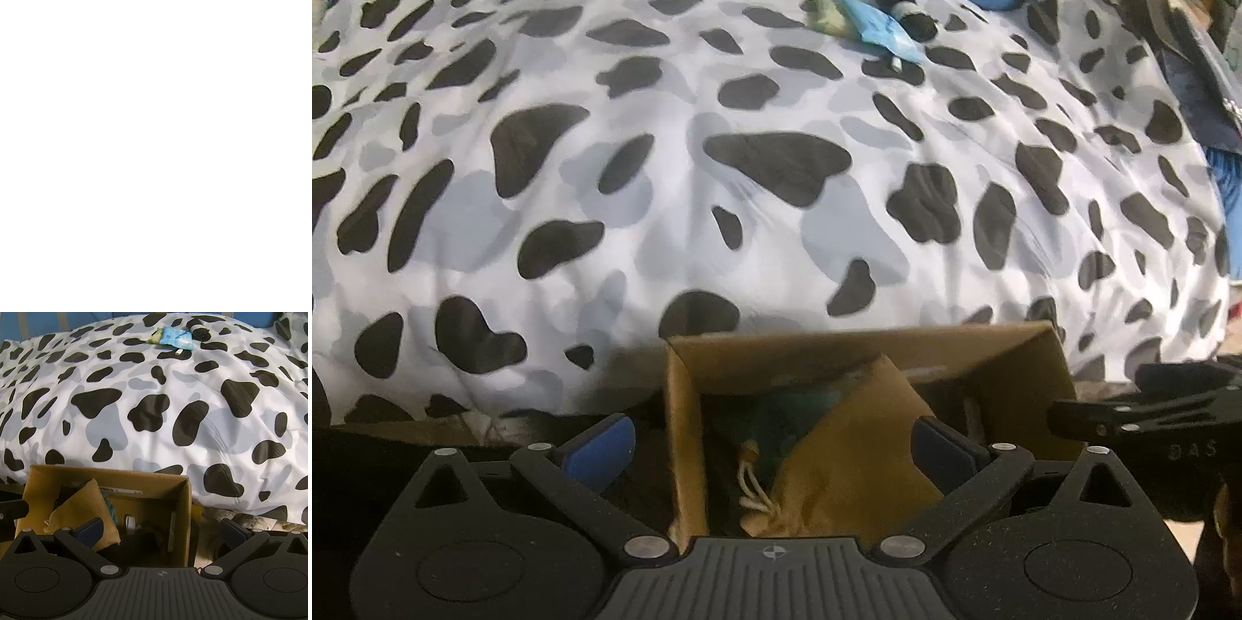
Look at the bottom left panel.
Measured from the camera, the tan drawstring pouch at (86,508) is 22.8 centimetres away.
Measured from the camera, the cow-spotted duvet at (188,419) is 26.3 centimetres away.
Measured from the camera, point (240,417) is 24.4 centimetres away.
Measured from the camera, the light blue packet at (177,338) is 34.0 centimetres away.
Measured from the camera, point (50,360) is 40.2 centimetres away.
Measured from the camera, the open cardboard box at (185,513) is 20.2 centimetres away.
